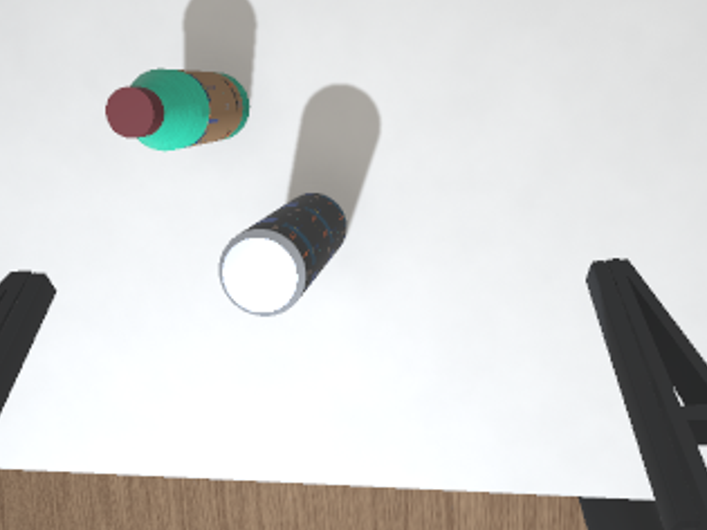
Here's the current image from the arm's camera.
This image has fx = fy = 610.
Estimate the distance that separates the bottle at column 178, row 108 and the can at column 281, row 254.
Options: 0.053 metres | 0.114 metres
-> 0.114 metres
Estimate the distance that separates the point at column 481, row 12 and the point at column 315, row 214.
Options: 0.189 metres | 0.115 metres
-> 0.189 metres
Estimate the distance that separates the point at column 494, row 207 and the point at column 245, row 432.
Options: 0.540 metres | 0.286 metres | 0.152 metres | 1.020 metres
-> 0.286 metres
